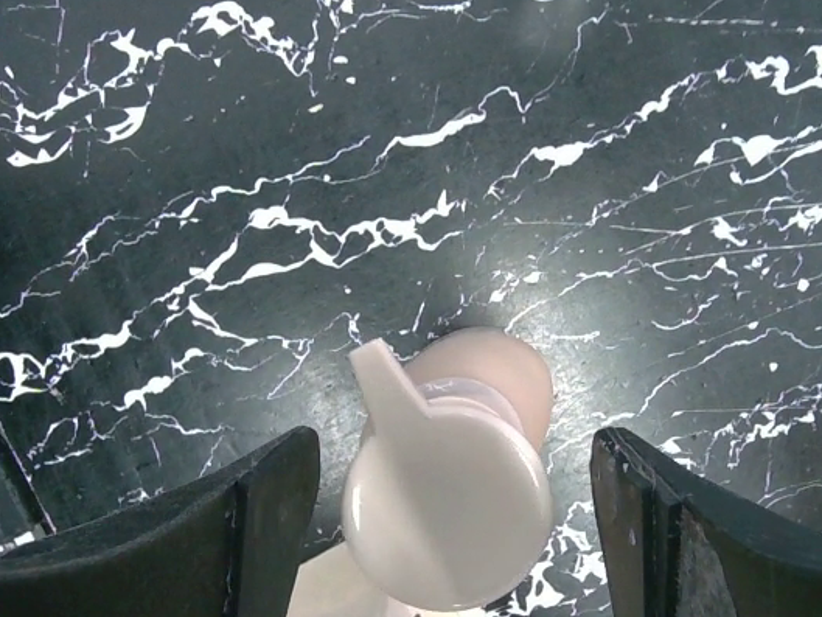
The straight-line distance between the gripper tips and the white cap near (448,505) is 1.9 cm.
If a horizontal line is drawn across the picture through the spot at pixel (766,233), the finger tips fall below it.
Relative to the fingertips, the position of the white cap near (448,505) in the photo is lower.
